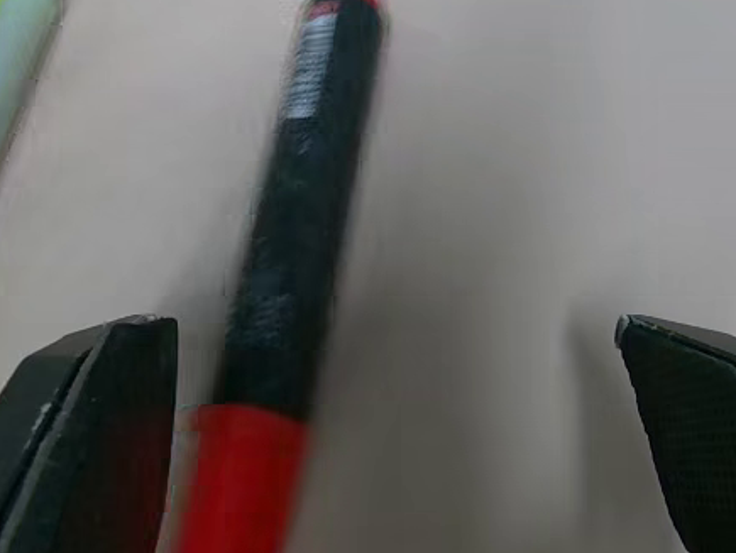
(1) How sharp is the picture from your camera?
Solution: The picture is blurry, with soft edges and little fine detail.
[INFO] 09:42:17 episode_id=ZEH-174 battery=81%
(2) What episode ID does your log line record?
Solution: The log line records the episode ID ZEH-174.
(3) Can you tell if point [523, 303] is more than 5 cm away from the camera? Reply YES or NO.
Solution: YES
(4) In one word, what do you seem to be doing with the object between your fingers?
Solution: Grasping
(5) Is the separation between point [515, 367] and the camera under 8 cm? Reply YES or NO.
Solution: NO
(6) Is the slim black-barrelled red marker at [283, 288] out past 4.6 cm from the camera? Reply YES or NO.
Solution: YES
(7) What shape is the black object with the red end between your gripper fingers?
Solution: Long, thin cylinder
